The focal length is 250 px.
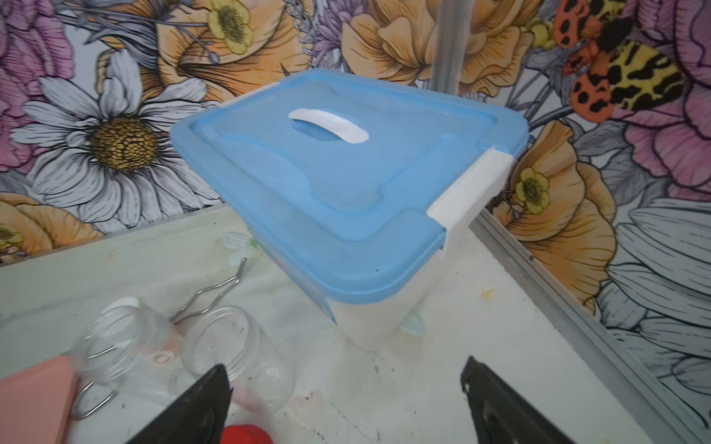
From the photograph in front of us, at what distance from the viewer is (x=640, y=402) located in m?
0.239

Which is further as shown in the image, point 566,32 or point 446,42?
point 446,42

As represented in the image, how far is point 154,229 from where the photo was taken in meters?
0.471

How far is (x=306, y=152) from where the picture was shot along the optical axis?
0.747ft

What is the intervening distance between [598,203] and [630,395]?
187 millimetres

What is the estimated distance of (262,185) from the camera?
0.199 meters

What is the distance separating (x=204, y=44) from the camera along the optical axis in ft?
1.207

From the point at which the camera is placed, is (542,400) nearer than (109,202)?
Yes

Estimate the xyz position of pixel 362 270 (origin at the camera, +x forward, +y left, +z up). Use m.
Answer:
(0.135, -0.007, -0.020)

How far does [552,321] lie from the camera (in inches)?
11.58

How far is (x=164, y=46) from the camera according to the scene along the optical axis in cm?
35.7

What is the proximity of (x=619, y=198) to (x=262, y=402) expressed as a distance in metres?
0.434

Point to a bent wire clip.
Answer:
(208, 295)

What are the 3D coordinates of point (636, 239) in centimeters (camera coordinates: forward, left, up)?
(26.4, -30.6, -0.7)

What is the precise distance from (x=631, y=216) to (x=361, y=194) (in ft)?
0.993

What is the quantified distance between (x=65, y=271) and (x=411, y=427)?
0.583 m

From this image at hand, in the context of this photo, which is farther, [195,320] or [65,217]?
[65,217]

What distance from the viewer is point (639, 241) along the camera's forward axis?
262mm
